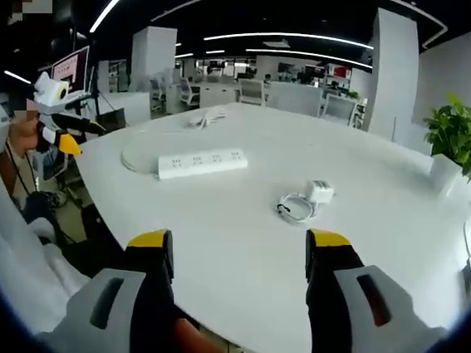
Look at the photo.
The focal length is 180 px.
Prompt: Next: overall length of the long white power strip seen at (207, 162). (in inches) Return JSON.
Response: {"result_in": 7.8}

